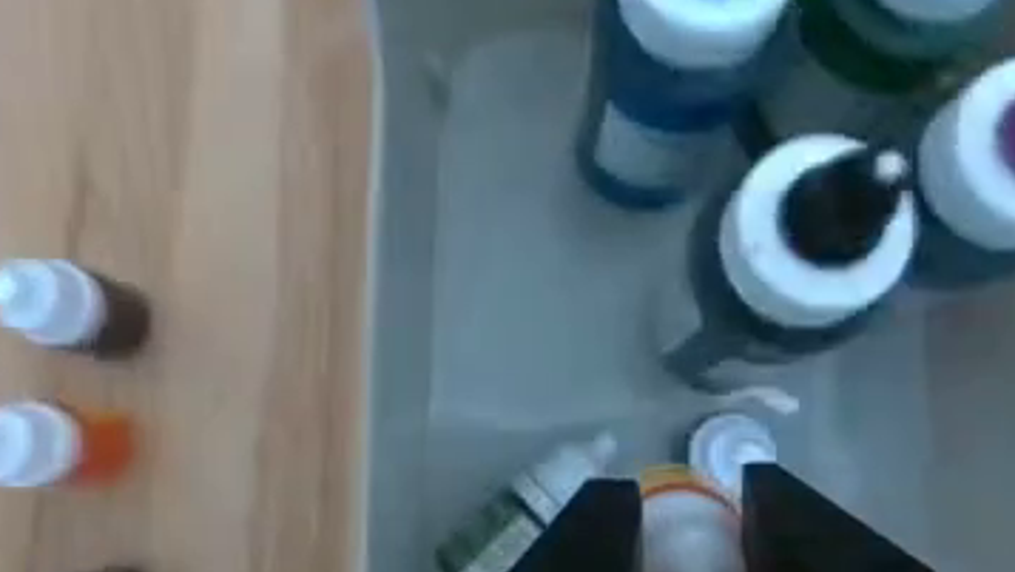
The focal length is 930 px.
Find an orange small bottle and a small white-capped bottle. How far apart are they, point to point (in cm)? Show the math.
Orange small bottle: at (21, 442), depth ≈ 18.3 cm
Small white-capped bottle: at (61, 305), depth ≈ 18.8 cm
Offset in the image plane ≈ 2.8 cm
Depth offset = 18.8 - 18.3 = 0.5 cm
Total distance = sqrt(offset in the image plane^2 + depth offset^2) = sqrt(2.8^2 + 0.5^2) = 2.8 cm
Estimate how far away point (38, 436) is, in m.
0.185
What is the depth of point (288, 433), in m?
0.228
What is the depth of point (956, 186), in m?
0.145
